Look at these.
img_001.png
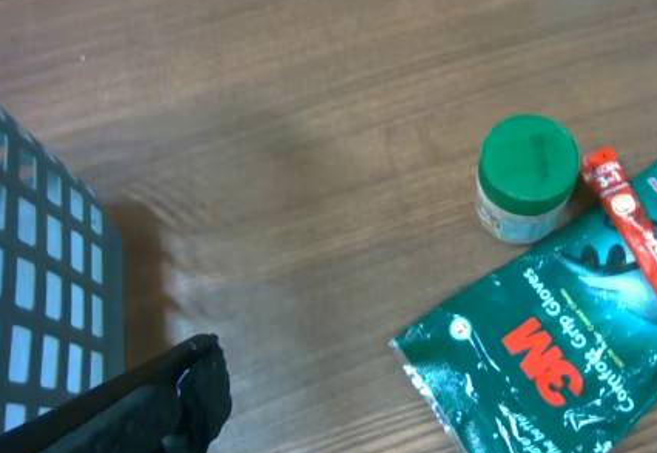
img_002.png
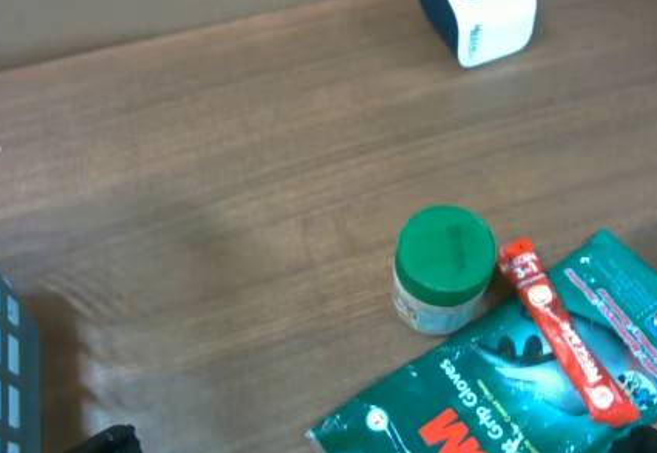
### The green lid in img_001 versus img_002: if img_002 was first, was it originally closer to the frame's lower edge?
Yes

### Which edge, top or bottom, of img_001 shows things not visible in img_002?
Bottom

